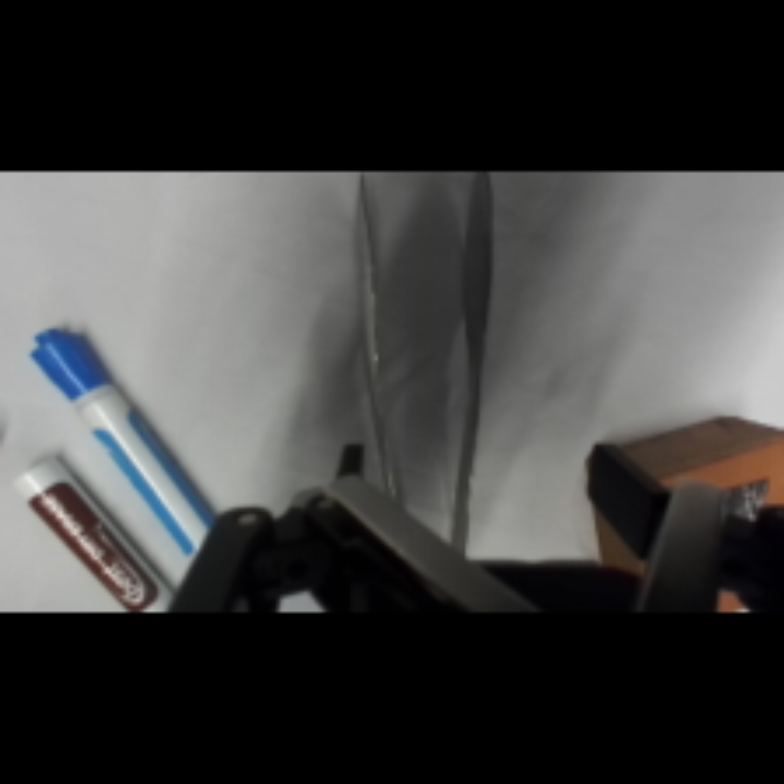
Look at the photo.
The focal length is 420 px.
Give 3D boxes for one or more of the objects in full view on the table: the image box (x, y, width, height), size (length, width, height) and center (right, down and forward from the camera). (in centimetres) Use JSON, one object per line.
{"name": "blue and white marker", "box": [32, 329, 182, 227], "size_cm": [11.1, 2.0, 1.6], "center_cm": [-11.6, 2.2, 19.2]}
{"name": "brown glue stick", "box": [14, 458, 158, 154], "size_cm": [8.6, 1.9, 1.6], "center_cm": [-13.4, 6.9, 19.7]}

